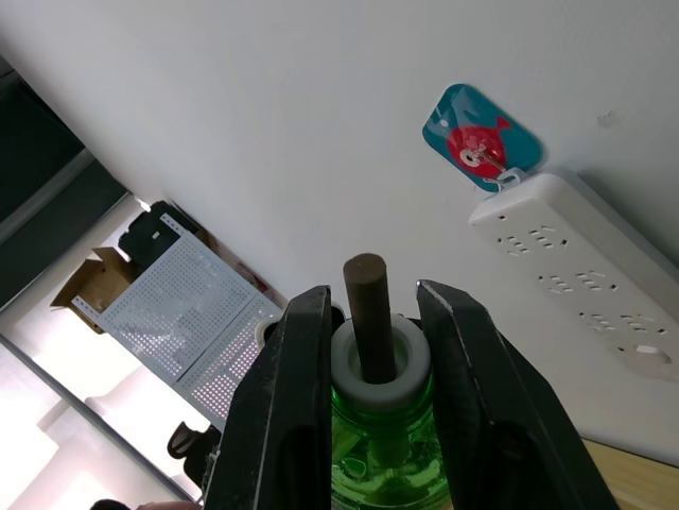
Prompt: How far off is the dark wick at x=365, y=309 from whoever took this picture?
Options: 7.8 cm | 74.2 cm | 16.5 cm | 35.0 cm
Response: 7.8 cm

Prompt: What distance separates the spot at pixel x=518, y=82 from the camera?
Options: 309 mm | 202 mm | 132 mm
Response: 202 mm

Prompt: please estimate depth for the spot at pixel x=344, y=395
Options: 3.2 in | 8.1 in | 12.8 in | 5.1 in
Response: 3.2 in

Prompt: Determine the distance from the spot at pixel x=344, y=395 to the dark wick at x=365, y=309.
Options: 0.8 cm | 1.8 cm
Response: 1.8 cm

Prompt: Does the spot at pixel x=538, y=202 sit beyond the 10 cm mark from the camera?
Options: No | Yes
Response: Yes

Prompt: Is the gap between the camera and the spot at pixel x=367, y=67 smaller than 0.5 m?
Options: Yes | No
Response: Yes

